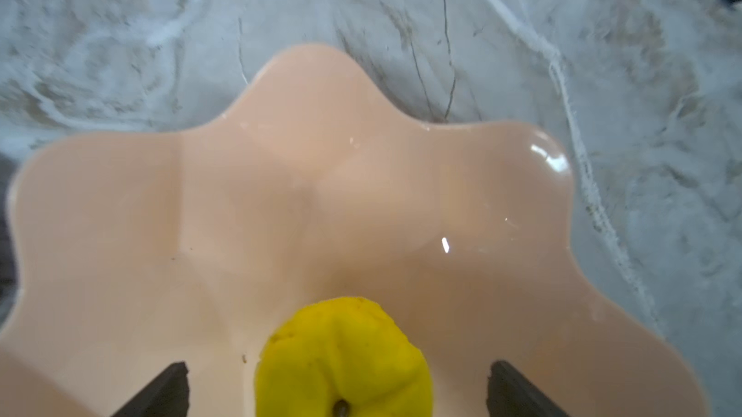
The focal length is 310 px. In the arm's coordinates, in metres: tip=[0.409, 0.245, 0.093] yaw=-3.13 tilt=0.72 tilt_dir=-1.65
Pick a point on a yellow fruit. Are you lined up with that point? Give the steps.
Yellow fruit: pixel (338, 353)
Spot straight below the gripper: (336, 376)
Offset right in the picture ≈ 0.000 m
Offset up in the picture ≈ 0.006 m
Picture right, in the arm's axes = (cos(yaw), sin(yaw)) = (cos(-3.13), sin(-3.13)) = (-1.000, -0.012)
Picture up, in the arm's axes = (-sin(yaw), cos(yaw)) = (0.012, -1.000)
Move = offset right × picture right + offset up × picture up = 0.000 × (-1.000, -0.012) + 0.006 × (0.012, -1.000) = (0.000, -0.006) m
Goal = tip + move = (0.409, 0.245) + (0.000, -0.006) = (0.409, 0.239) m
Length of the move = √(0.000² + (-0.006)²) = 0.006 m
Lined up (within 0.02 m)? 0.006 < 0.02, so yes
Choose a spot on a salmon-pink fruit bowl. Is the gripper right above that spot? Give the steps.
Salmon-pink fruit bowl: pixel (179, 236)
Spot straight below the gripper: (336, 376)
Offset right in the picture ≈ -0.064 m
Offset up in the picture ≈ 0.045 m
Picture right, in the arm's axes = (cos(yaw), sin(yaw)) = (cos(-3.13), sin(-3.13)) = (-1.000, -0.012)
Picture up, in the arm's axes = (-sin(yaw), cos(yaw)) = (0.012, -1.000)
Move = offset right × picture right + offset up × picture up = -0.064 × (-1.000, -0.012) + 0.045 × (0.012, -1.000) = (0.065, -0.044) m
Goal = tip + move = (0.409, 0.245) + (0.065, -0.044) = (0.474, 0.201) m
Length of the move = √(0.065² + (-0.044)²) = 0.078 m
Lined up (within 0.02 m)? 0.078 ≥ 0.02, so no
